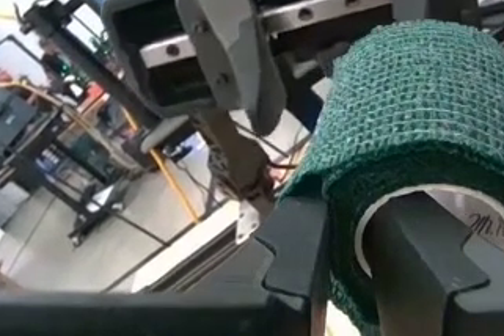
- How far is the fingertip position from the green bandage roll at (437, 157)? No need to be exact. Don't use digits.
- one inch
